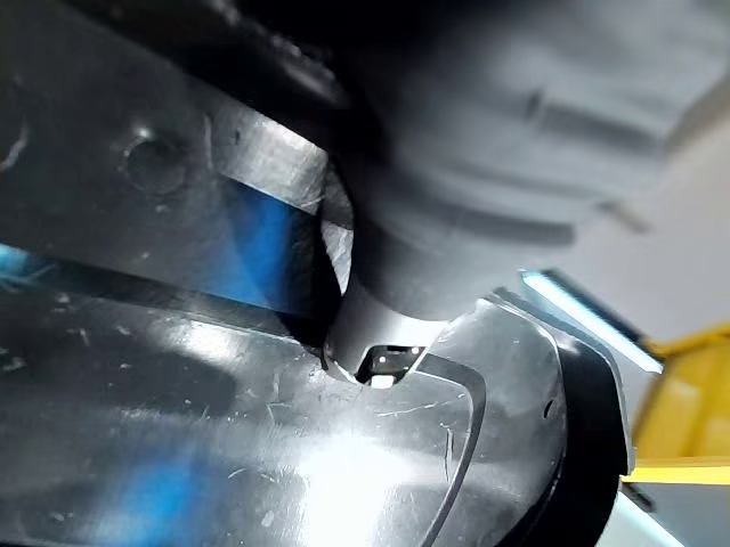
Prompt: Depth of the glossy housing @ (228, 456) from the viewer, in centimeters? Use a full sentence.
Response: The camera is separated from the glossy housing @ (228, 456) by 9.6 centimeters.

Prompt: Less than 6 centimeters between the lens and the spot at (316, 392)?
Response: No

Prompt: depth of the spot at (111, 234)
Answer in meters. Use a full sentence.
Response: The distance from the camera to the spot at (111, 234) is 0.077 meters.

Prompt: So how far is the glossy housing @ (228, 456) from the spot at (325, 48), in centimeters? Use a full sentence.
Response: The direct distance between the glossy housing @ (228, 456) and the spot at (325, 48) works out to 10.4 centimeters.

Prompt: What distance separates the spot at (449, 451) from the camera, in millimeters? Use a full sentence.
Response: From where the picture was taken, the spot at (449, 451) is about 128 millimeters away.

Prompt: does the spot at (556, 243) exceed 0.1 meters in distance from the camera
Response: No

